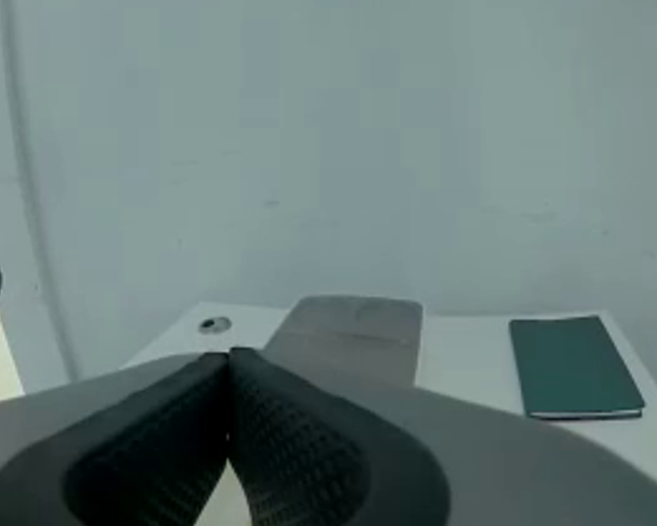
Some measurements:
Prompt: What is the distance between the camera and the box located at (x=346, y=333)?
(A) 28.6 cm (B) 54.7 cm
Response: B

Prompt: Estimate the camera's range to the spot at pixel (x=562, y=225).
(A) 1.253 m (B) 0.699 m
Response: B

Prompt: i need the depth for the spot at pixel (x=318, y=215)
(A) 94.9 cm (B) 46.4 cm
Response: A

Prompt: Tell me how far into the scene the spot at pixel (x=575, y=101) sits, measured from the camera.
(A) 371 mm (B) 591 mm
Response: B

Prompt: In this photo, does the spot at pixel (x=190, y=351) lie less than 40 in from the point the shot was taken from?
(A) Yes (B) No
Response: A

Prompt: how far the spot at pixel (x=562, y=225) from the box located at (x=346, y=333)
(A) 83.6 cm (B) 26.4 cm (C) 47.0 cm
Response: C

